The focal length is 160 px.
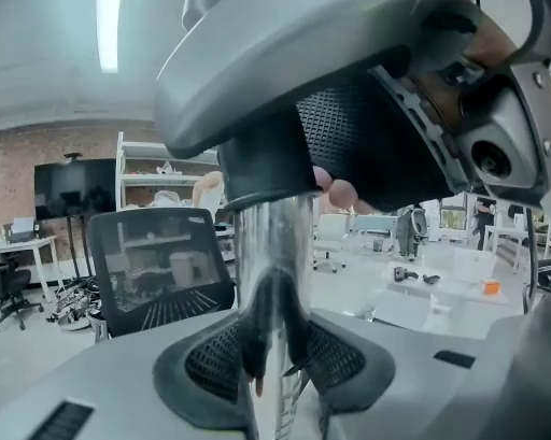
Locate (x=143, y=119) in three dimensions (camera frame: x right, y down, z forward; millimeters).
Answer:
(-2295, -1808, 2170)

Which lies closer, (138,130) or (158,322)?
(158,322)

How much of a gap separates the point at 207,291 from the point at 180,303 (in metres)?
0.121

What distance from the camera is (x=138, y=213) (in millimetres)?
518

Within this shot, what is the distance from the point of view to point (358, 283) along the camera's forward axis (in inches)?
83.43

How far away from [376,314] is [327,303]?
54.5 cm

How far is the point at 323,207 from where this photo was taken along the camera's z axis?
5.880 metres

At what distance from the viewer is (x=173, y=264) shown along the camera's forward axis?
56.5 cm

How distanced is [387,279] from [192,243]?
5.216 feet

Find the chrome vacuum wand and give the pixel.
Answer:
(279, 313)

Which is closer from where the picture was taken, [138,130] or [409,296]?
[409,296]

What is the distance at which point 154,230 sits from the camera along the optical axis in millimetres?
549

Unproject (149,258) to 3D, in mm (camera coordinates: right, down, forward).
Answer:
(-466, 138, 501)

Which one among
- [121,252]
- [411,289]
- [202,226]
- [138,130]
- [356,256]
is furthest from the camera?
[356,256]

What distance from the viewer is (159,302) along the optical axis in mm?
475

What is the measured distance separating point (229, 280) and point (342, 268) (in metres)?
2.550

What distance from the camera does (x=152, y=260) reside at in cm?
50.7

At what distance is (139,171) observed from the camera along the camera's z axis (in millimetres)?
2221
